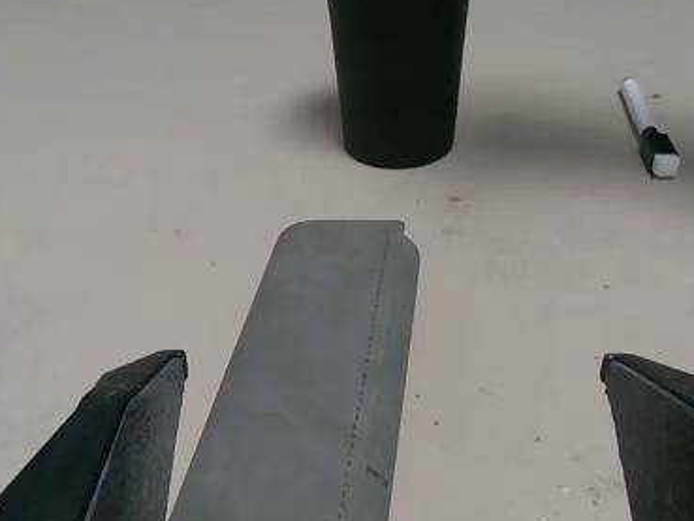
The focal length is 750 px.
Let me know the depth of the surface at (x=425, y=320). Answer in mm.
Somewhere near 285 mm.
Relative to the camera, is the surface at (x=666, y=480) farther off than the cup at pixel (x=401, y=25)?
nope
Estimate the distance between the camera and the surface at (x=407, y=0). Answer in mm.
327 mm from the camera.
